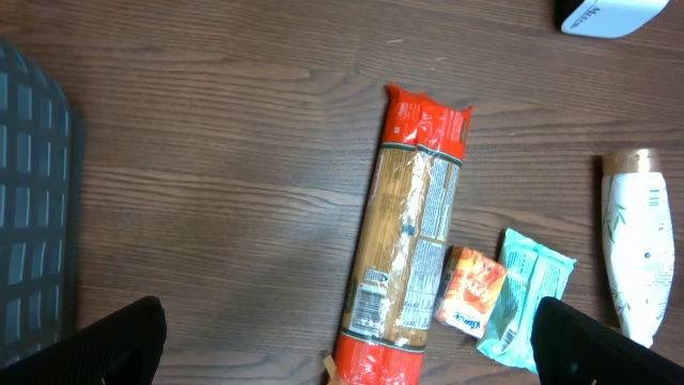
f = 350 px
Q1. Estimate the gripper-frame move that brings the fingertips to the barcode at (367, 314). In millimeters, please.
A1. You'd move 21 mm to the right, 166 mm down and 165 mm forward.

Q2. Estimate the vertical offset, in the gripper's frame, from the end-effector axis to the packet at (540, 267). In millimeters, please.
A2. The up/down offset of the packet at (540, 267) from the tool axis, in gripper coordinates, is 148 mm down.

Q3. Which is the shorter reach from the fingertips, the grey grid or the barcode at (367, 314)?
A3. It's the barcode.

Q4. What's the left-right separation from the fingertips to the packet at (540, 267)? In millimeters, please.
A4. My estimate is 199 mm to the right.

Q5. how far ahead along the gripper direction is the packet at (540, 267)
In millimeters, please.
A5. Around 210 mm forward.

